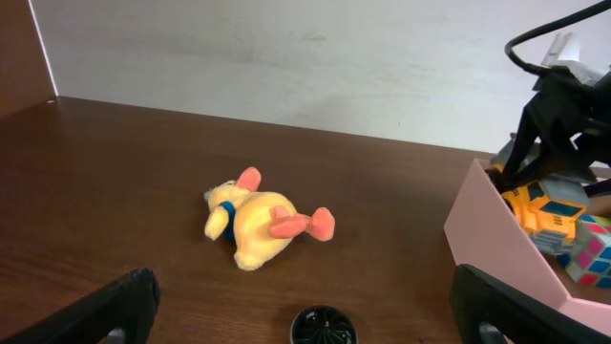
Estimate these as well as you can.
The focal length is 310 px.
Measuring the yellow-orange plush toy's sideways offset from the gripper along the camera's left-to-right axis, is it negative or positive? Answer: negative
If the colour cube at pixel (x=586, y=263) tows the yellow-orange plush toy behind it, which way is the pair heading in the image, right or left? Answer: right
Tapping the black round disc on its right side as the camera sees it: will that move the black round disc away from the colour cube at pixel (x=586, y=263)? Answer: yes
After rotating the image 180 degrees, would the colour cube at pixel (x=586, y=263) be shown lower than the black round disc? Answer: yes
